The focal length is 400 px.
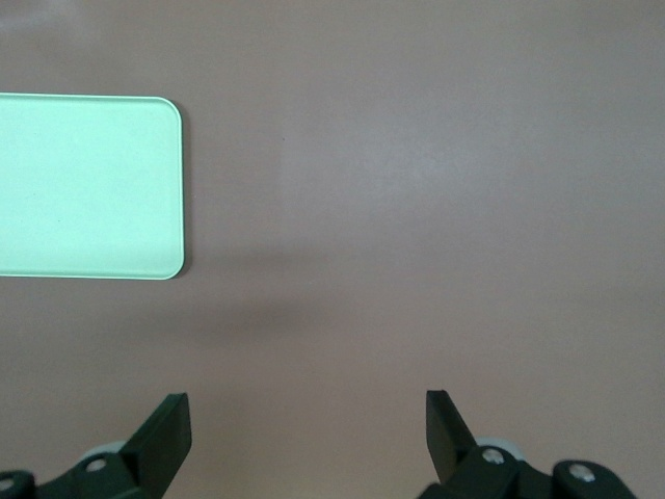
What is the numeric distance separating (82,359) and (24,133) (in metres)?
0.348

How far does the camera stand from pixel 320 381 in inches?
24.73

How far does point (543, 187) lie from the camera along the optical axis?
1.945ft

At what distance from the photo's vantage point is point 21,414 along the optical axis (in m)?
0.635

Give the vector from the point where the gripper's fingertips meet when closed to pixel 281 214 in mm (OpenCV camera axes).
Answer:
(-70, -114, 435)

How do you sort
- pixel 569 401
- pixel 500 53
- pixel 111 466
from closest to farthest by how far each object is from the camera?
pixel 111 466
pixel 500 53
pixel 569 401

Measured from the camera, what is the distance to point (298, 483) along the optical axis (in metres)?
0.648

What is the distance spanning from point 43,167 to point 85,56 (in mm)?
173

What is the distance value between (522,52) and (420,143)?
0.633 ft

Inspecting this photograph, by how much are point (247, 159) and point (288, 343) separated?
28.5 cm

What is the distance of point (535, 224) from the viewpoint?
23.59 inches

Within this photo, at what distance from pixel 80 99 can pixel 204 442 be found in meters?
0.554

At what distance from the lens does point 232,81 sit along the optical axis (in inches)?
22.71

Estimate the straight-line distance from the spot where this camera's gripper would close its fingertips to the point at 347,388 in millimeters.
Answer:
492

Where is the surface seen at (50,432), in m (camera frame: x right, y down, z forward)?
(-0.456, 0.291, 0.638)

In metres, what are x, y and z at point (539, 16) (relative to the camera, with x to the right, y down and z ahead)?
(0.290, -0.334, 0.565)

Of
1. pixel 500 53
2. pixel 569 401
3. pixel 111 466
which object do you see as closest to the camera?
pixel 111 466

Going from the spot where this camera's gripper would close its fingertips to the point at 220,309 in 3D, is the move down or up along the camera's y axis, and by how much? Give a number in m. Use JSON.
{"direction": "down", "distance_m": 0.029}

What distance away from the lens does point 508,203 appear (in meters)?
0.596

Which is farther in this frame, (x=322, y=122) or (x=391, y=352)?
(x=391, y=352)

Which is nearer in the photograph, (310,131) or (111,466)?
(111,466)

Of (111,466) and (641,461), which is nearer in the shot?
(111,466)

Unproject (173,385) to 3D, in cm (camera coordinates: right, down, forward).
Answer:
(-25.5, 21.1, 63.0)

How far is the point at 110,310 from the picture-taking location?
616mm

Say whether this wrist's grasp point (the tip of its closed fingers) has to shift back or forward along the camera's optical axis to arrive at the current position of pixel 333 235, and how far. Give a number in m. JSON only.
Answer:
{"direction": "forward", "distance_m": 0.439}

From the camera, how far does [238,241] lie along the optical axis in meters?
0.604

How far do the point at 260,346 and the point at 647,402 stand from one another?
618 mm
